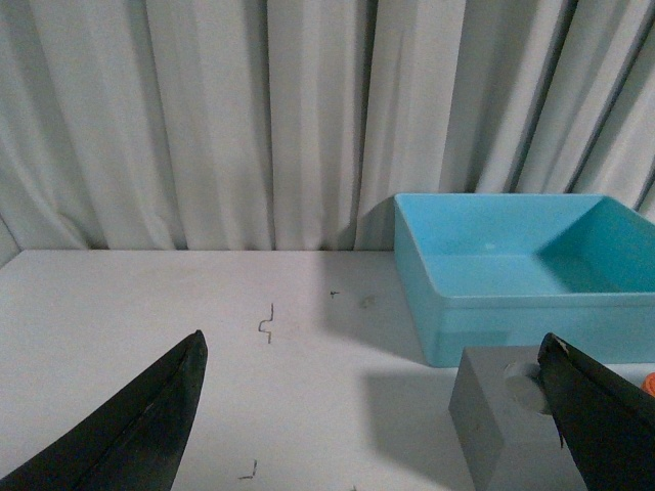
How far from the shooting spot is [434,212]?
22.94 inches

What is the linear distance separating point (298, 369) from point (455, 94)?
15.31 inches

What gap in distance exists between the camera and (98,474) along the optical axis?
0.200 feet

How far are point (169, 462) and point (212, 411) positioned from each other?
33.3cm

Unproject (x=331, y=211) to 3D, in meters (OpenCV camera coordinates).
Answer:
(0.006, -0.059, 0.598)

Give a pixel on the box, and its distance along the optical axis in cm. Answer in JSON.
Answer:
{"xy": [523, 270], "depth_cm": 59.3}

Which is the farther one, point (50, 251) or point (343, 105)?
point (50, 251)

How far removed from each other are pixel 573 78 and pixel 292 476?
0.540m

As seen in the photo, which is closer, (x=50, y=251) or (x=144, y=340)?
(x=144, y=340)

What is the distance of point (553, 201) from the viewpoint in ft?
1.905

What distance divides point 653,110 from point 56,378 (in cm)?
77.1

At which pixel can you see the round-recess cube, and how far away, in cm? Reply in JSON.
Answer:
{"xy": [501, 430], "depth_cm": 27.9}

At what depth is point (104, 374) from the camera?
1.396ft

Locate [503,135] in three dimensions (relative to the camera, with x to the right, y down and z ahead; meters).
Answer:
(0.232, -0.153, 0.537)

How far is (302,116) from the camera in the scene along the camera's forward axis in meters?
0.505

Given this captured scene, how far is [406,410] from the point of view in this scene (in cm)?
39.0

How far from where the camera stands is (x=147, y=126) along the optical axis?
1.722 feet

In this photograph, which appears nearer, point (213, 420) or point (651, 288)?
point (213, 420)

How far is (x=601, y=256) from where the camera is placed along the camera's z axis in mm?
583
